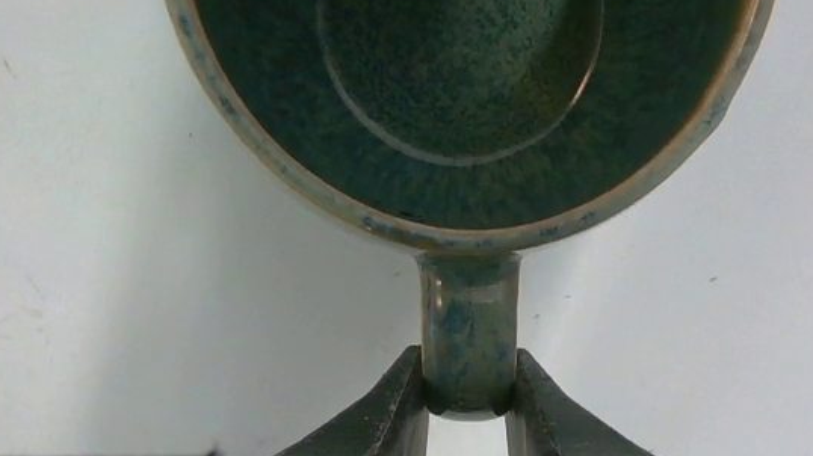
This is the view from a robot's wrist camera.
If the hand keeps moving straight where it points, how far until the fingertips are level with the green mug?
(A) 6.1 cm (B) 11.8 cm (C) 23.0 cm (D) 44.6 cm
A
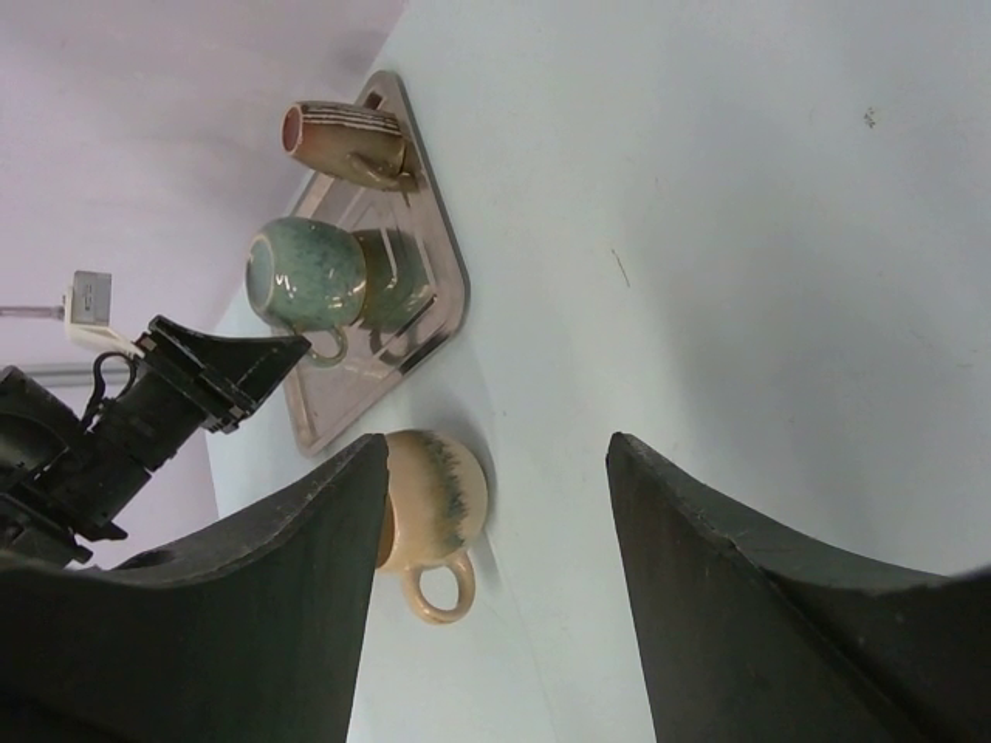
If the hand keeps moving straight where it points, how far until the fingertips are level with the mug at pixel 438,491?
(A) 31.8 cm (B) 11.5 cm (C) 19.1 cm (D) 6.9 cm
B
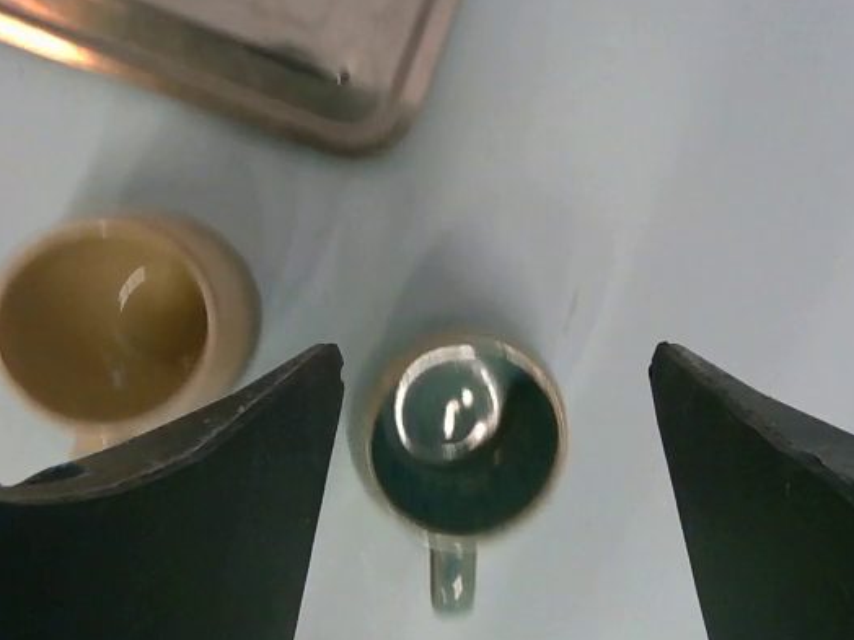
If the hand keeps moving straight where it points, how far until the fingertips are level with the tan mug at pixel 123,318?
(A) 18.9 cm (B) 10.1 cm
B
